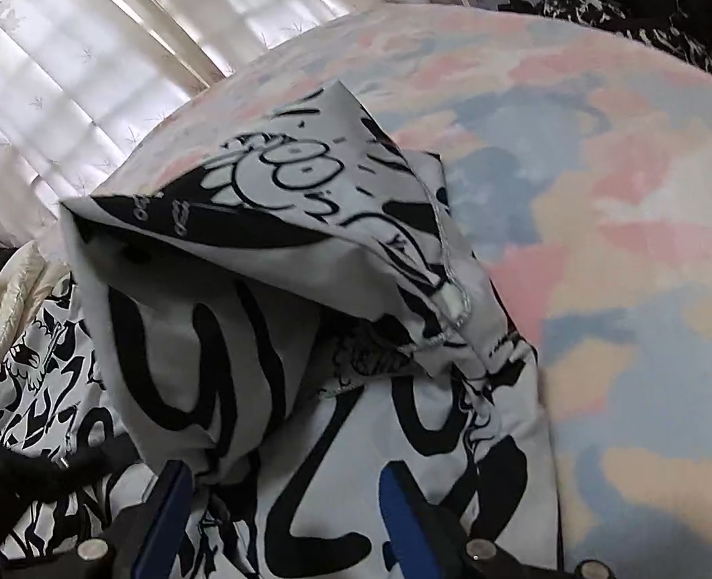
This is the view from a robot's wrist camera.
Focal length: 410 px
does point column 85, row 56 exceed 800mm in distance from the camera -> Yes.
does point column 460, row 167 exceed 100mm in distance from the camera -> Yes.
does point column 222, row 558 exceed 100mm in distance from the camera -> Yes.
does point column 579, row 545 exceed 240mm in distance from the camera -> No.
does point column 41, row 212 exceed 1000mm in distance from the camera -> Yes.
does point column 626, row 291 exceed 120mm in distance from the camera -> Yes.
